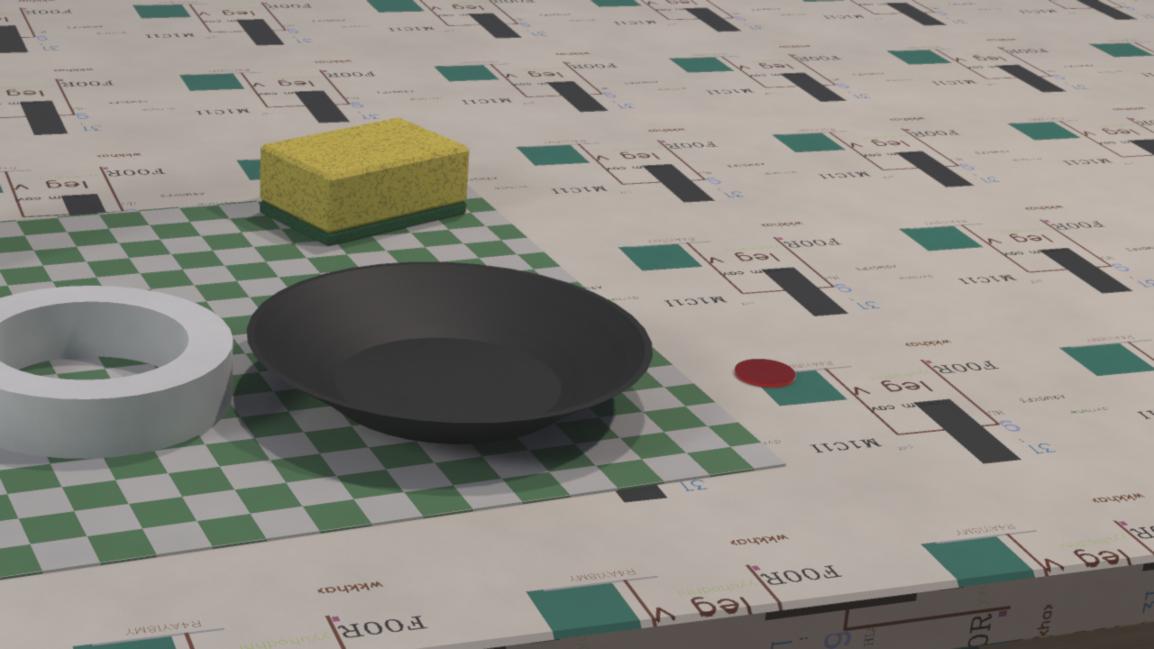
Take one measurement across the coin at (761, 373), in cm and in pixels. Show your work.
Physical size ≈ 2.6 cm
Edges: (735, 373), (795, 373)
Size in the image = 795 - 735 = 60 px
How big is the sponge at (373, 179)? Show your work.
Physical size ≈ 10.2 cm
Edges: (260, 202), (468, 160)
Size in the image = sqrt((468 - 260)^2 + (202 - 160)^2) = 212 px
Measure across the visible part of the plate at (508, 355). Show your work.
Physical size ≈ 15.6 cm
Edges: (249, 345), (650, 361)
Size in the image = sqrt((650 - 249)^2 + (361 - 345)^2) = 401 px
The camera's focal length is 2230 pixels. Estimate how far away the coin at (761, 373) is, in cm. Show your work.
Distance from the camera = focal length * physical size / size in the image = 2230 * 2.6 / 60 = 96.6 cm
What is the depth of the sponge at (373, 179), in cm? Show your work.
Distance from the camera = focal length * physical size / size in the image = 2230 * 10.2 / 212 = 107.3 cm
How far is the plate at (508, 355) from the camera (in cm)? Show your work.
Distance from the camera = focal length * physical size / size in the image = 2230 * 15.6 / 401 = 86.8 cm
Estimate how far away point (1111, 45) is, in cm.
148.0
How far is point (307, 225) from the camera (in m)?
1.04
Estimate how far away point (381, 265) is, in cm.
95.2
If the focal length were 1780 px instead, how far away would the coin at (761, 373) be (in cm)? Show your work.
Distance from the camera = focal length * physical size / size in the image = 1780 * 2.6 / 60 = 77.1 cm
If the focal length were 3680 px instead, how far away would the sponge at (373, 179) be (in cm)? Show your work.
Distance from the camera = focal length * physical size / size in the image = 3680 * 10.2 / 212 = 177.1 cm
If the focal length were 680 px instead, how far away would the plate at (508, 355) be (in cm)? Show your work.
Distance from the camera = focal length * physical size / size in the image = 680 * 15.6 / 401 = 26.5 cm
